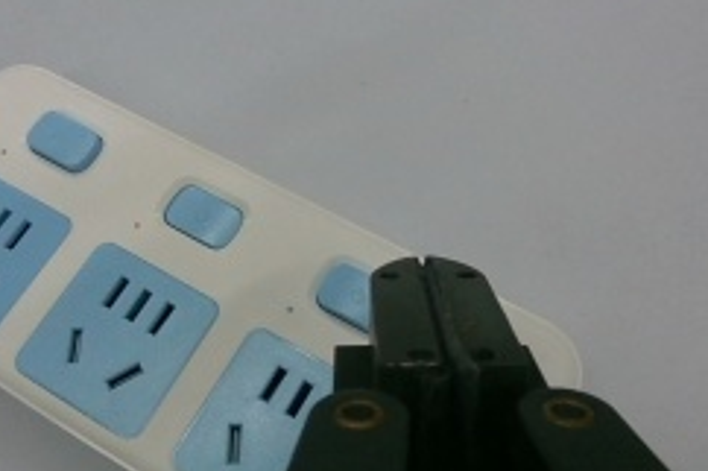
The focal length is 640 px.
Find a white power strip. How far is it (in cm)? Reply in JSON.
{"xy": [127, 276], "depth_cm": 14.4}
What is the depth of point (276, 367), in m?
0.14
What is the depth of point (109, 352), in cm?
13.8
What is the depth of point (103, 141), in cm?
15.7
